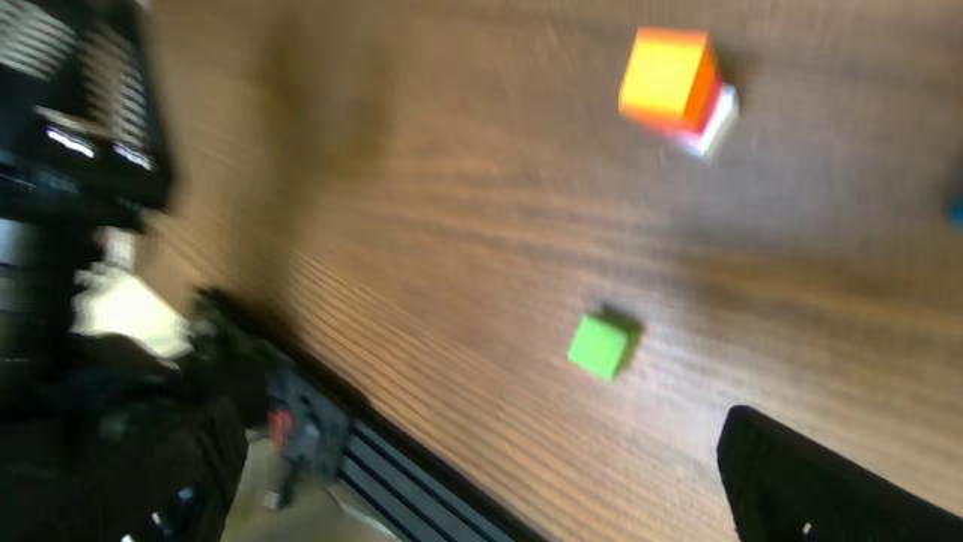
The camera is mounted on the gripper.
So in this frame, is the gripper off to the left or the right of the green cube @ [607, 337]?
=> Left
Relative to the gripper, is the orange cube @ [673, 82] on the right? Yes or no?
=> Yes
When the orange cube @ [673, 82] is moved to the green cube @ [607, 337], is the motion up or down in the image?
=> Down
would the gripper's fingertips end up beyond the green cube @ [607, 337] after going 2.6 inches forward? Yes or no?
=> No
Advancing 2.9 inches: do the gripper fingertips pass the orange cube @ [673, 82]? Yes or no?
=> No
